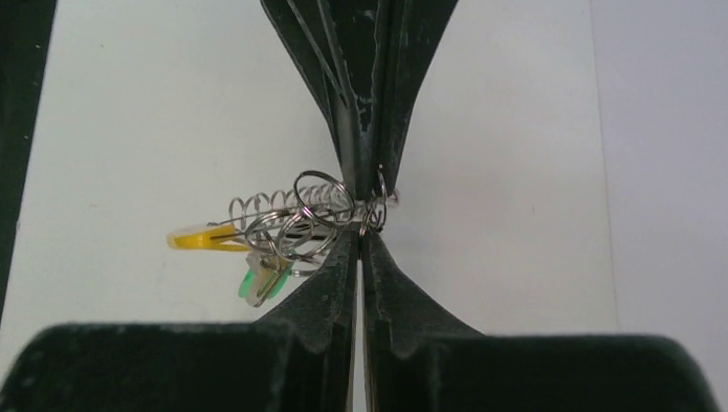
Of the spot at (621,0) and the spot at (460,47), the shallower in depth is the spot at (460,47).
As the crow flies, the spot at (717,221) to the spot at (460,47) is 39 cm.
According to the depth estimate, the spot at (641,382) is 3 cm from the camera.
